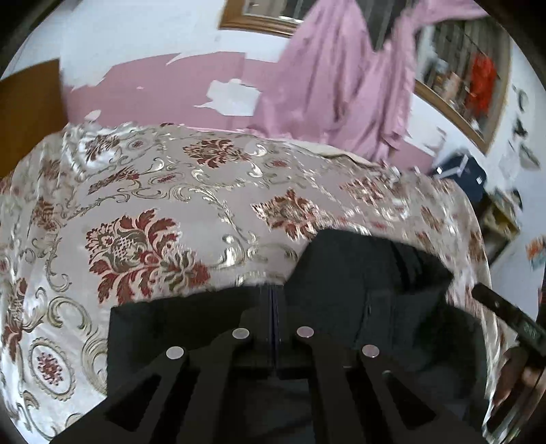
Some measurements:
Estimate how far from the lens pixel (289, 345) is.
71 millimetres.
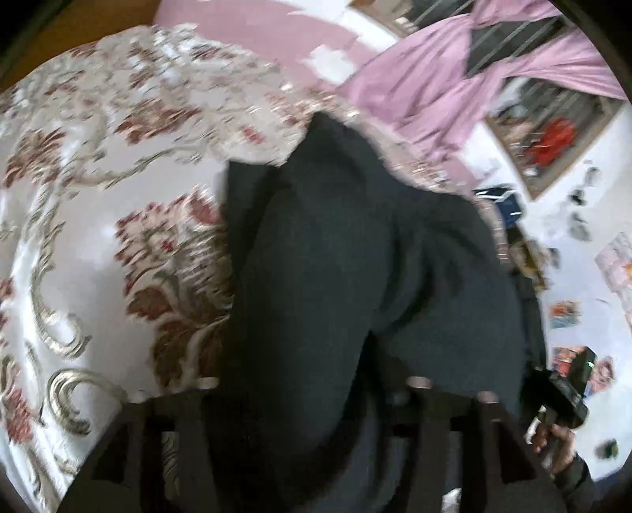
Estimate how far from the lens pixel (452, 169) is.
1155 millimetres.
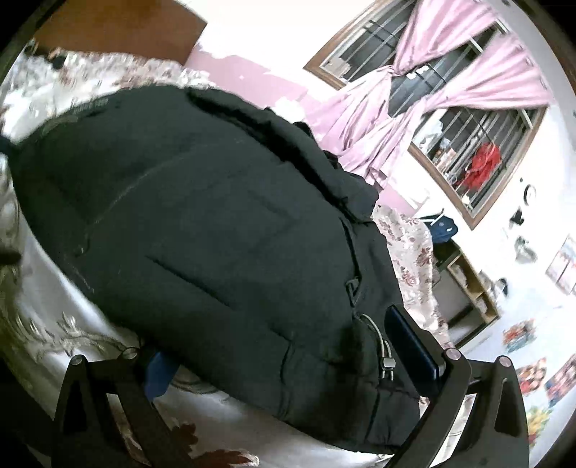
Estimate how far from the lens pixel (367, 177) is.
1319 millimetres.
